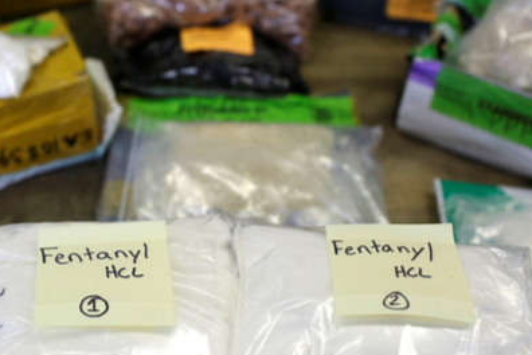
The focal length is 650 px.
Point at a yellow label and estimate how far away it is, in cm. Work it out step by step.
Position in the image: (398, 273)
Edges: (329, 256), (468, 292)
Span in pixels = sqrt((468 - 329)^2 + (292 - 256)^2) = 144 px
True span: about 8.3 cm
Depth = focal length * true span / span in pixels = 650 * 8.3 / 144 = 37.5 cm
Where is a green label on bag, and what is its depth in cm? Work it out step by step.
Position in the image: (250, 109)
Edges: (129, 109), (355, 112)
Span in pixels = sqrt((355 - 129)^2 + (112 - 109)^2) = 226 px
True span: about 21.3 cm
Depth = focal length * true span / span in pixels = 650 * 21.3 / 226 = 61.3 cm
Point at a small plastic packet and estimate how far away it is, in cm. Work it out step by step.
Position in the image: (253, 174)
Edges: (126, 168), (379, 176)
Span in pixels = sqrt((379 - 126)^2 + (176 - 168)^2) = 253 px
True span: about 21.5 cm
Depth = focal length * true span / span in pixels = 650 * 21.5 / 253 = 55.2 cm
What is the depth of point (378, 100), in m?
0.658
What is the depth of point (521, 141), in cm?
54.9
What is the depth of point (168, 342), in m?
0.359
